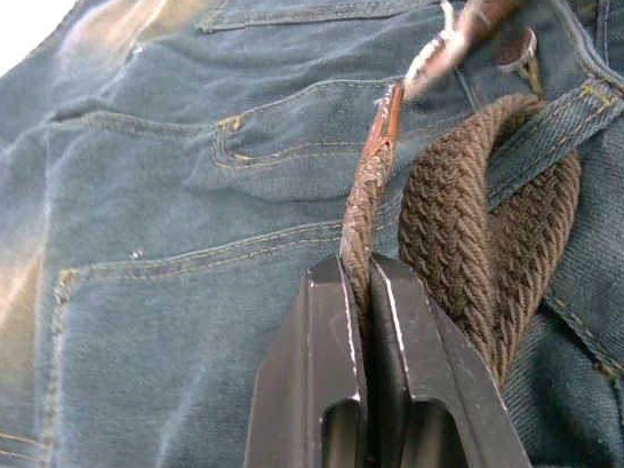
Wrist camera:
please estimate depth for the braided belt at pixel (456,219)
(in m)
About 0.101 m from the camera.

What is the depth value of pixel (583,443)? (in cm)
Maybe 10.1 cm.

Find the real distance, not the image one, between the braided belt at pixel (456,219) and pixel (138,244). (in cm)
That's roughly 16.0 cm.

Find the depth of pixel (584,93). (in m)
I'd say 0.131 m.

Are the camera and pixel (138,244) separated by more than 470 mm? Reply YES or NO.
NO.

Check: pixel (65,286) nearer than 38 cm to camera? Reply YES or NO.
YES.

